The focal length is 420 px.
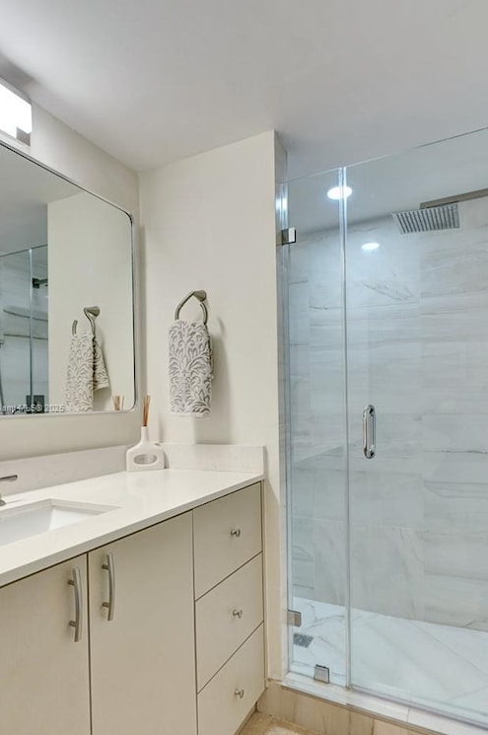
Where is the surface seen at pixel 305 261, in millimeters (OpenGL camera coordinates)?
(255, 430, -1815)

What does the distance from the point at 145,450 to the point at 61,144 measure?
1.19 m

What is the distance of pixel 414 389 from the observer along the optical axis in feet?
5.99

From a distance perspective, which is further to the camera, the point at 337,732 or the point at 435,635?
the point at 435,635

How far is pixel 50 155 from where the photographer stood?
1.60 m

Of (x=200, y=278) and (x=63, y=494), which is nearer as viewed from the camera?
(x=63, y=494)

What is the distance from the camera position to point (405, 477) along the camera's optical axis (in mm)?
1927

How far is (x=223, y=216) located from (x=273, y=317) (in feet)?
1.58

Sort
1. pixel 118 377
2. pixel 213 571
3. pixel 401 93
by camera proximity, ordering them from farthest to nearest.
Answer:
pixel 118 377 → pixel 401 93 → pixel 213 571

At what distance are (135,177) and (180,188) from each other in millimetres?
251

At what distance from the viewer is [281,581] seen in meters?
1.58

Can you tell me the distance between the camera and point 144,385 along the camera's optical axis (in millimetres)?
1936

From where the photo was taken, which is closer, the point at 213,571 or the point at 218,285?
the point at 213,571

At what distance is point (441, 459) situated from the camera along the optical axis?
1.91 meters

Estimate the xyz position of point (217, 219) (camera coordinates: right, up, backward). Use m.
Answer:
(-0.11, 0.60, -1.82)

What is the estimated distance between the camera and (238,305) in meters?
1.74

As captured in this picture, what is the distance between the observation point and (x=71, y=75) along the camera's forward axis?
143 centimetres

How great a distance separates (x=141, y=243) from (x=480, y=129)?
143 centimetres

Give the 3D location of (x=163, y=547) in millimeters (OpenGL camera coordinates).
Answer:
(-206, -459, -1042)

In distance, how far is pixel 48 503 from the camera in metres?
1.23

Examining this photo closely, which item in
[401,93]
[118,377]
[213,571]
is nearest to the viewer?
[213,571]

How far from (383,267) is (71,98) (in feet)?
4.33

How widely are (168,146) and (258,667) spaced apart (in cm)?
206
